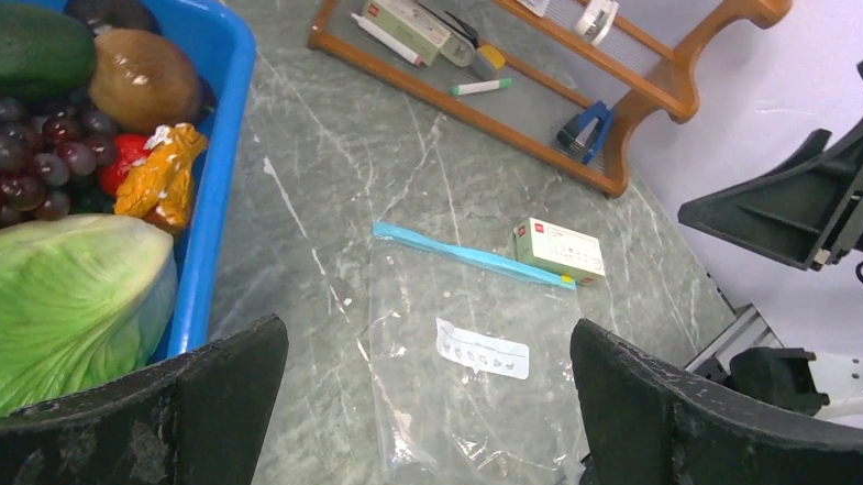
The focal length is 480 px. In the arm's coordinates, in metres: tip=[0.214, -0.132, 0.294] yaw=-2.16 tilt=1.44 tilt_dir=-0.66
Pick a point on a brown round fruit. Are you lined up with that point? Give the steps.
Brown round fruit: pixel (143, 79)
Where the gripper would land if it went straight down: (269, 454)
Offset right in the image: about -0.150 m
Offset up in the image: about 0.224 m
Image right, in the arm's axes = (cos(yaw), sin(yaw)) = (cos(-2.16), sin(-2.16)) = (-0.556, -0.831)
Image up, in the arm's axes = (-sin(yaw), cos(yaw)) = (0.831, -0.556)
Move = offset right * image right + offset up * image up = -0.150 * (-0.556, -0.831) + 0.224 * (0.831, -0.556) = (0.270, 0.000) m
Target = tip + move = (0.214, -0.132) + (0.270, 0.000) = (0.484, -0.132) m
Distance to move = sqrt(0.270^2 + 0.000^2) = 0.270 m
Lined up (within 0.02 m)? 0.270 >= 0.02, so no
